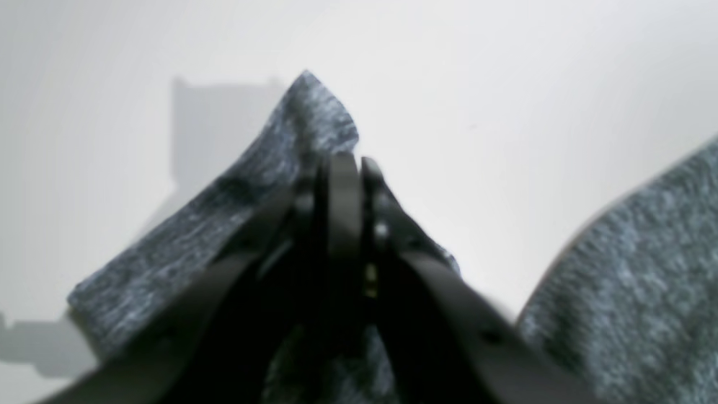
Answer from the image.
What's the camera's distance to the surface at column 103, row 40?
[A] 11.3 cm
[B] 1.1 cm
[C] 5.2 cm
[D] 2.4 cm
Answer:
A
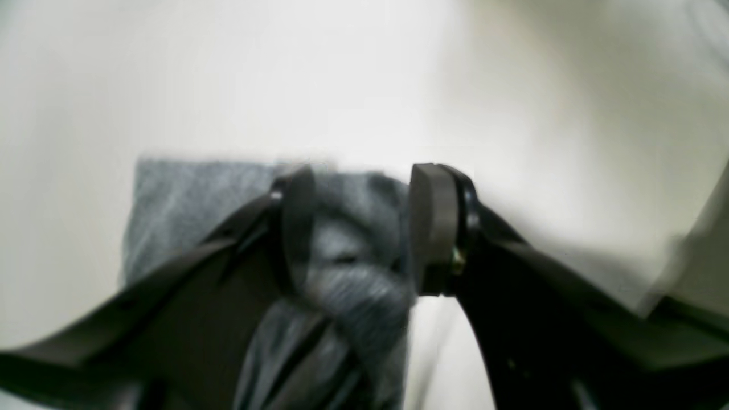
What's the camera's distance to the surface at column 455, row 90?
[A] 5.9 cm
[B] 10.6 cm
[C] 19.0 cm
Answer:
C
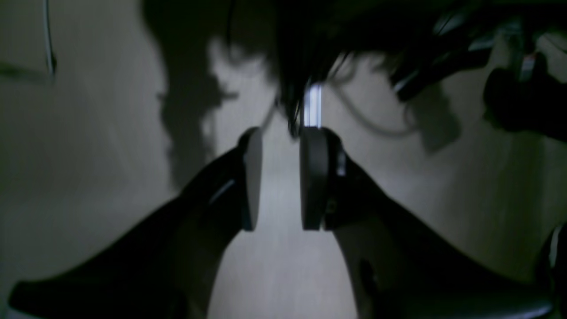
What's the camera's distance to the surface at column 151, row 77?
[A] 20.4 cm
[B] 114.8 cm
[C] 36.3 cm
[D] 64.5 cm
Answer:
A
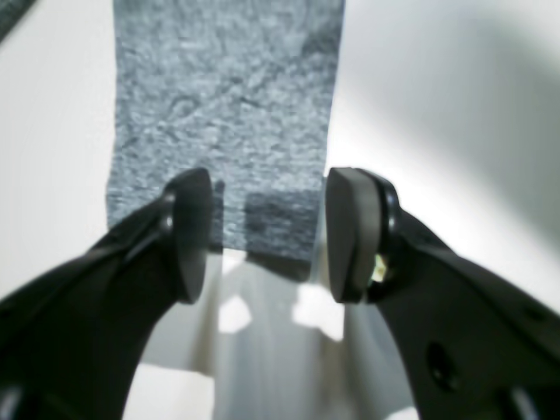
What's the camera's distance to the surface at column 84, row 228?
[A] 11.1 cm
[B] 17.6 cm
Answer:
B
